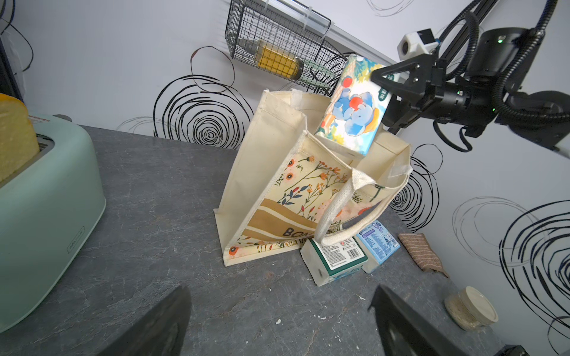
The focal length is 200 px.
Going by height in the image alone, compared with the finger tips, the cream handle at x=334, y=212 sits higher.
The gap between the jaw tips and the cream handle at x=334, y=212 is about 243 mm.
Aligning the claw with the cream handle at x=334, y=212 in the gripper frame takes 84 mm right and 102 mm down.
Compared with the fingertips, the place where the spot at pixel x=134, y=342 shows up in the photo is lower.
